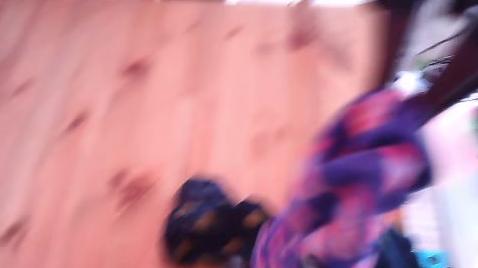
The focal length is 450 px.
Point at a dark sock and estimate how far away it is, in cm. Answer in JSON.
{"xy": [210, 217], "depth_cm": 45.6}
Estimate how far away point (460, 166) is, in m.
0.516
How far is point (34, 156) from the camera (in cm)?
54.5
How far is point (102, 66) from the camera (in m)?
0.623
